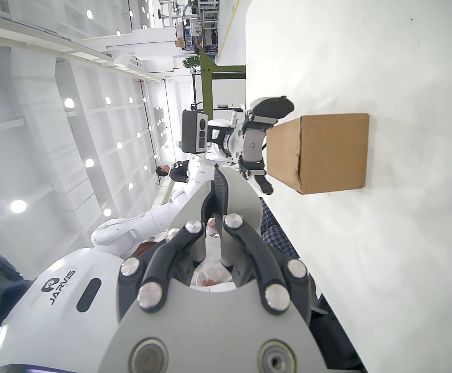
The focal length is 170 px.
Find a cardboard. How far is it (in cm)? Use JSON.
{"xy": [313, 153], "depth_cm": 17.4}
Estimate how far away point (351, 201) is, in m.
0.206
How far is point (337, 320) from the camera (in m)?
0.532
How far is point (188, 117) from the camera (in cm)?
26.1
